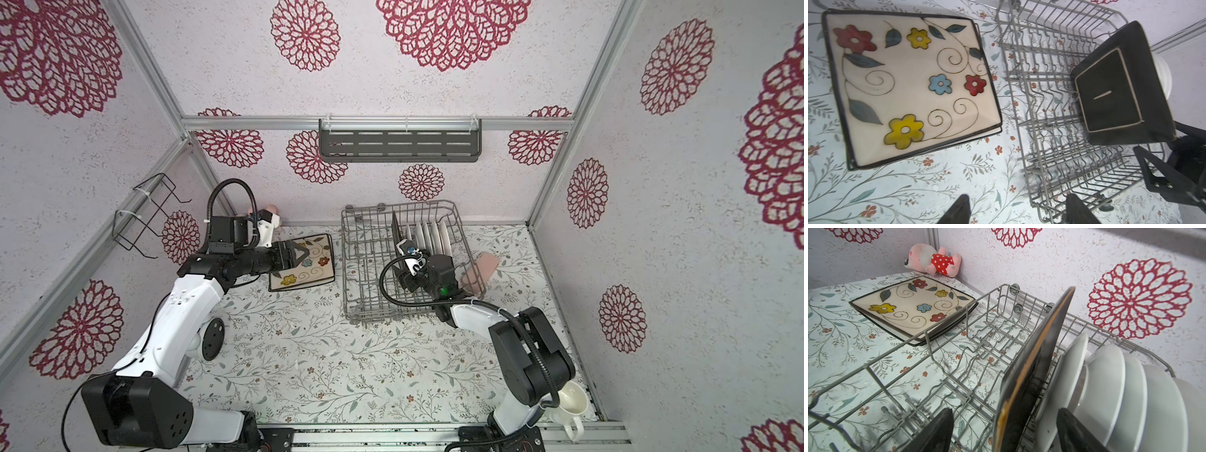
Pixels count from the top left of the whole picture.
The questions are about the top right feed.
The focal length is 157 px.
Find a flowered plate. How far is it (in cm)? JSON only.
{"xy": [905, 83], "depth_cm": 24.6}
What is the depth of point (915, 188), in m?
0.254
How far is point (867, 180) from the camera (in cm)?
23.1
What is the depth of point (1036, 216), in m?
0.335
